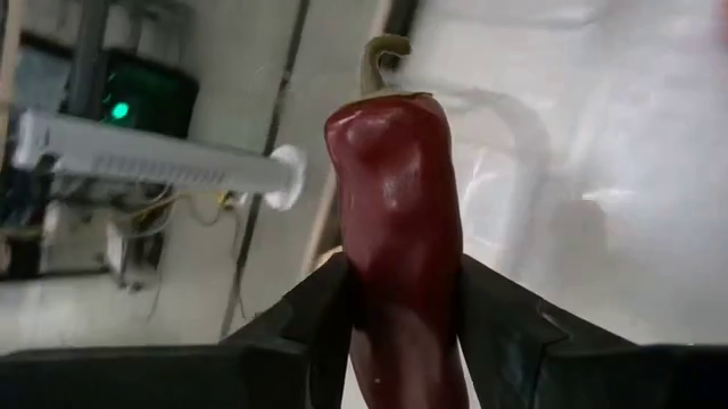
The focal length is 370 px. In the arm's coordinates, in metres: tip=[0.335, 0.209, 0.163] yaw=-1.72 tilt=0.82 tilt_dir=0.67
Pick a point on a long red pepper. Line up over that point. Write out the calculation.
Long red pepper: pixel (391, 192)
Where the gripper would land: (401, 271)
Error right in the image ≈ 0.012 m (measured in the arm's xy plane; from this camera angle, the point appears left of the landing spot)
Error up in the image ≈ 0.019 m
Image right, in the arm's axes = (cos(yaw), sin(yaw)) = (cos(-1.72), sin(-1.72)) = (-0.149, -0.989)
Image up, in the arm's axes = (-sin(yaw), cos(yaw)) = (0.989, -0.149)
Move = error right × image right + error up × image up = 0.012 × (-0.149, -0.989) + 0.019 × (0.989, -0.149) = (0.017, -0.015) m
New position = tip + move = (0.335, 0.209) + (0.017, -0.015) = (0.352, 0.194) m
Distance to move = √(0.017² + (-0.015)²) = 0.023 m
Lined up before moving (within 0.02 m)? 0.023 ≥ 0.02, so no
